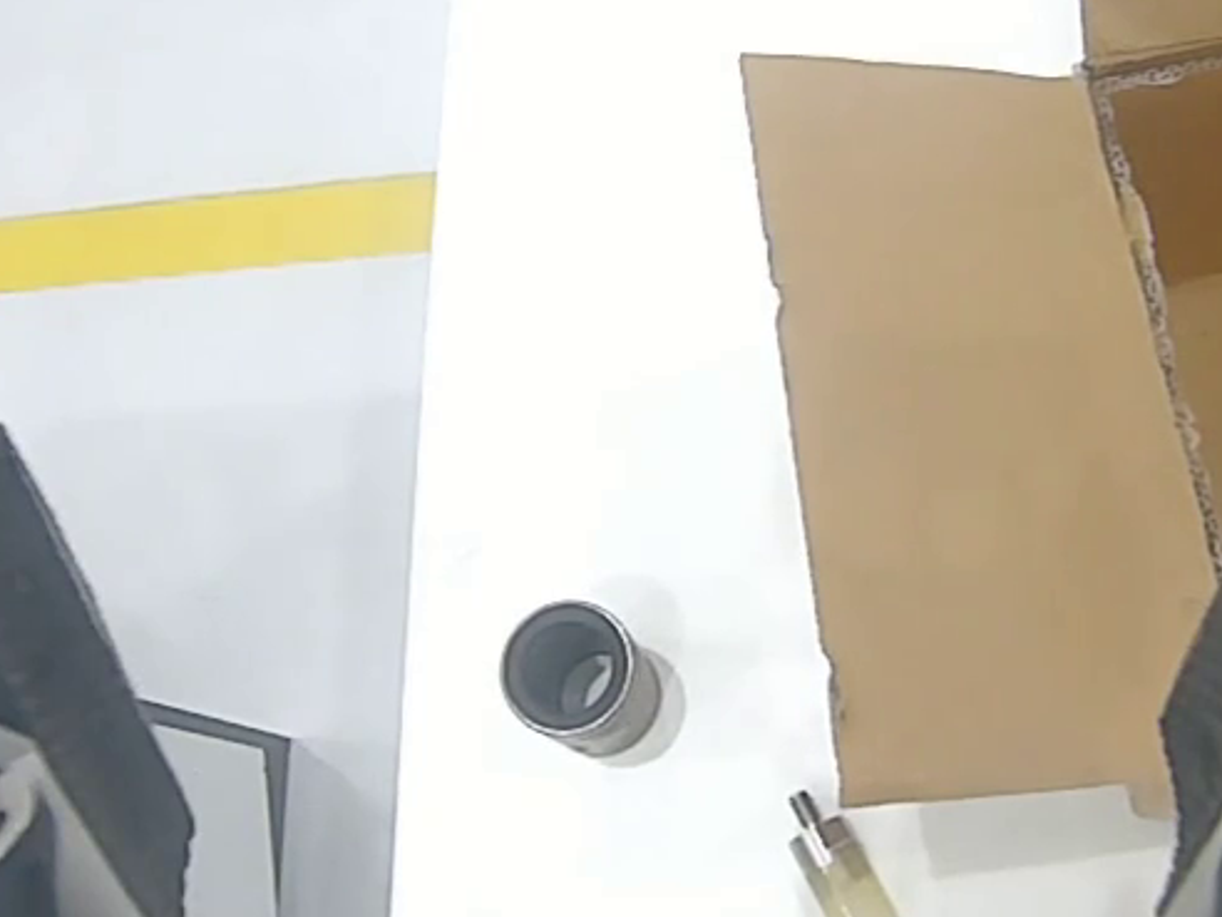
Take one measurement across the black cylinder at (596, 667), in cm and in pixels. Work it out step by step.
True size ≈ 5.0 cm
Edges: (538, 732), (630, 631)
Size in pixels = √((630 − 538)² + (732 − 631)²) = 137 px
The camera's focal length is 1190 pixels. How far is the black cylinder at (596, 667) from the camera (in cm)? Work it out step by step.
Depth = focal length × true size ÷ size in pixels = 1190 × 5.0 ÷ 137 = 43.4 cm
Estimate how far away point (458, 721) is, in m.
0.514
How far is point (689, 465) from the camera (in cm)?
54.0
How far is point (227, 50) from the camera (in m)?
1.430
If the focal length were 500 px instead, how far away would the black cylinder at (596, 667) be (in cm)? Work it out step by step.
Depth = focal length × true size ÷ size in pixels = 500 × 5.0 ÷ 137 = 18.2 cm
